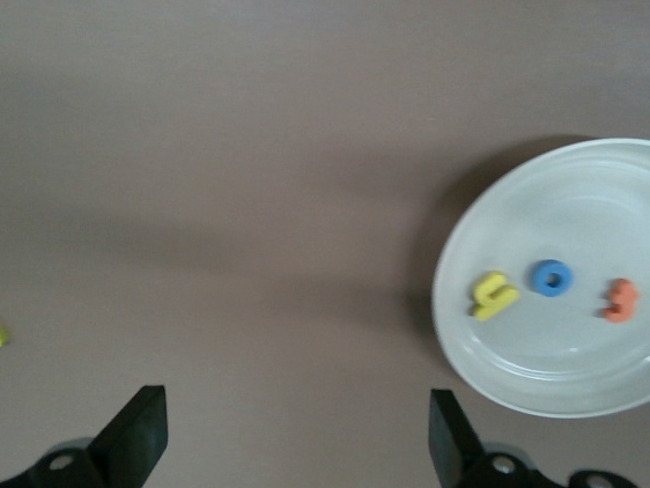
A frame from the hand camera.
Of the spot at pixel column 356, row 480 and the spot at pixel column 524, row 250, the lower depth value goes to the spot at pixel column 524, row 250.
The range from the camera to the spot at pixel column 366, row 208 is 30.0 cm.
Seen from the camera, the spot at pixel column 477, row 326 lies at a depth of 31.8 cm.
